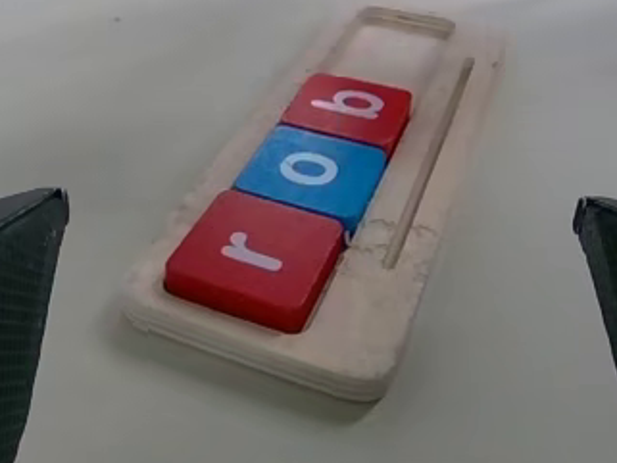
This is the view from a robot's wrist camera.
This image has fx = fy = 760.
The point at (502,131) vs the point at (173,250): is the first one nearer the camera? Return a boolean.
false

need distance the point at (419,173) to the point at (502,131)
about 1.7 inches

how far away is the point at (239,170) from the camera in this shot
about 7.1 inches

So how far is the point at (173,250) from the point at (406,198)?
about 2.2 inches

How far apart are the point at (239,170) and the point at (418,202) in real space, point to point?
about 1.7 inches

